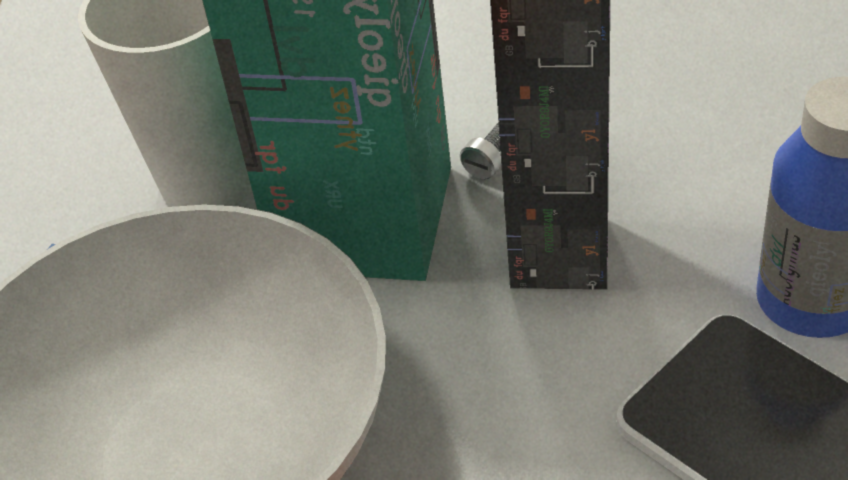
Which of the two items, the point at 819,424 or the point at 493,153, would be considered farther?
the point at 493,153

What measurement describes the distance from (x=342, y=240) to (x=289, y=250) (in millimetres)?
35

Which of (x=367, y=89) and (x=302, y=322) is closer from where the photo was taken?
(x=367, y=89)

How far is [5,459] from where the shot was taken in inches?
19.28

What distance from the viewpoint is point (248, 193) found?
0.612 metres

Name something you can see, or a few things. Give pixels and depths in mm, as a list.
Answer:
- bolt [482,155]: 591 mm

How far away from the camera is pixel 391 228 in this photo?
541mm

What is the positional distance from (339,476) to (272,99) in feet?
0.492

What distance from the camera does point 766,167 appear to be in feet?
1.943

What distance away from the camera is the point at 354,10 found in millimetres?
462

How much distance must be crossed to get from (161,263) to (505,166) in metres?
0.150

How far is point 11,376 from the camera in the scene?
0.509m

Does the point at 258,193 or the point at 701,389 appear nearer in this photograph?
the point at 701,389

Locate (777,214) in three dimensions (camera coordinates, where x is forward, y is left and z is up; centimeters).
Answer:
(49.2, -13.5, 1.0)

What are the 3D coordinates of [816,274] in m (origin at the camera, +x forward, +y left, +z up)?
(0.496, -0.151, -0.013)

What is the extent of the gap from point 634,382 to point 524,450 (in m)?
0.054

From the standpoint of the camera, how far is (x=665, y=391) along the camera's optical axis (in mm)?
500

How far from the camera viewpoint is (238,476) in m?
0.496
